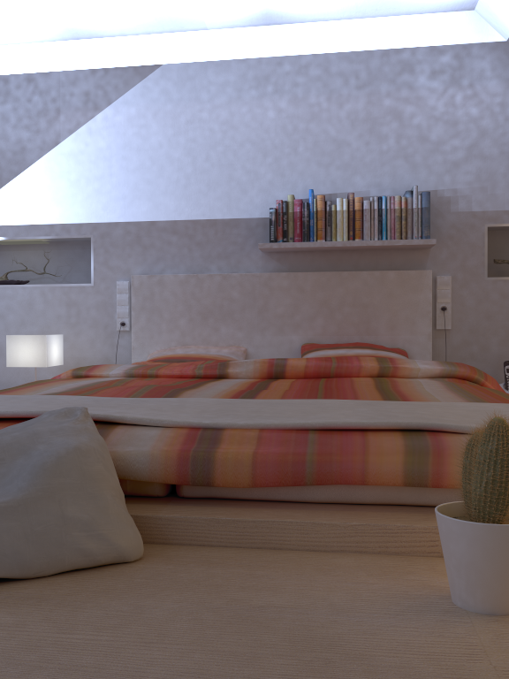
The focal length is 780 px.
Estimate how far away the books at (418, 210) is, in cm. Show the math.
Opposite edges: (416, 185), (418, 238)
Physical size ≈ 27.9 cm
Apparent size = √((418 − 416)² + (238 − 185)²) = 53 px
Depth = focal length × physical size ÷ apparent size = 780 × 27.9 ÷ 53 = 410.6 cm
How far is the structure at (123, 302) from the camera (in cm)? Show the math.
Opposite edges: (122, 280), (123, 330)
Physical size ≈ 29.2 cm
Apparent size = √((123 − 122)² + (330 − 280)²) = 50 px
Depth = focal length × physical size ÷ apparent size = 780 × 29.2 ÷ 50 = 455.5 cm
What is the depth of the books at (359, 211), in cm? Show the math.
Opposite edges: (356, 193), (355, 239)
Physical size ≈ 24.8 cm
Apparent size = √((356 − 355)² + (239 − 193)²) = 46 px
Depth = focal length × physical size ÷ apparent size = 780 × 24.8 ÷ 46 = 420.5 cm
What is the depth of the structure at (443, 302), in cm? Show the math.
Opposite edges: (444, 276), (443, 329)
Physical size ≈ 28.9 cm
Apparent size = √((444 − 443)² + (329 − 276)²) = 53 px
Depth = focal length × physical size ÷ apparent size = 780 × 28.9 ÷ 53 = 425.3 cm
